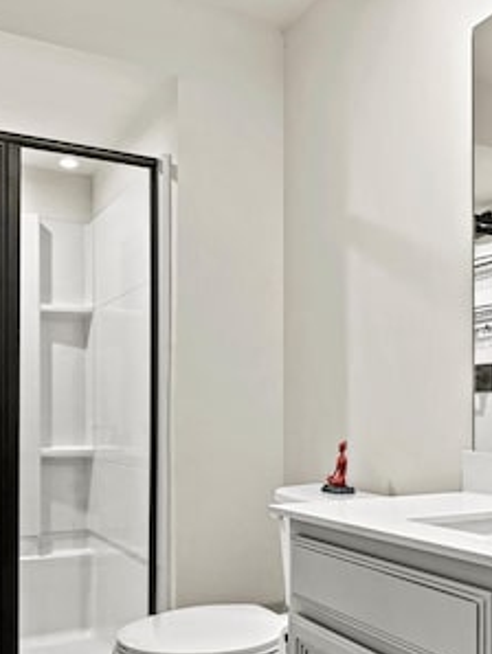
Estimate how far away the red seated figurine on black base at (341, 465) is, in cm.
199.4
